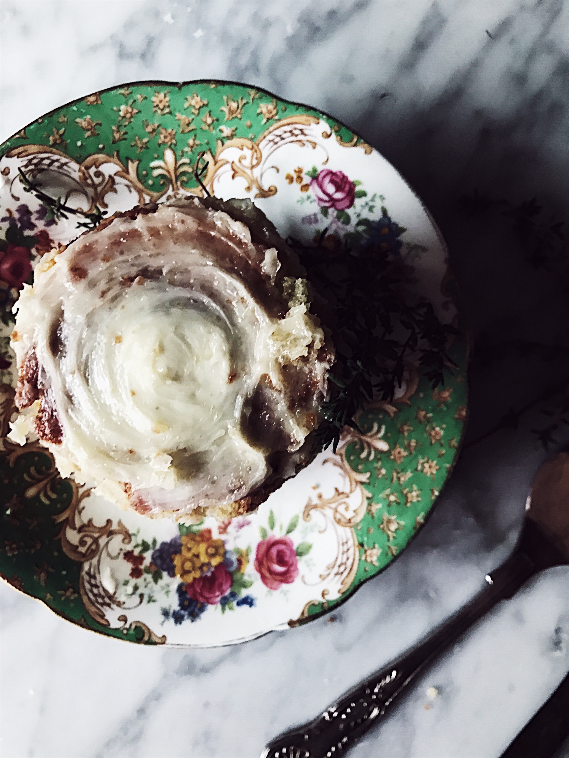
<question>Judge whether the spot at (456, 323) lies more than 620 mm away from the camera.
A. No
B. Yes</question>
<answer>A. No</answer>
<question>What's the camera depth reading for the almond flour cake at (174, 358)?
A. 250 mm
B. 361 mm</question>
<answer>A. 250 mm</answer>
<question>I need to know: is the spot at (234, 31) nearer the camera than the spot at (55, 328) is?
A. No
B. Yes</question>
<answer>A. No</answer>
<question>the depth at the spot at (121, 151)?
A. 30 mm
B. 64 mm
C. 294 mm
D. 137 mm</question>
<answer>C. 294 mm</answer>
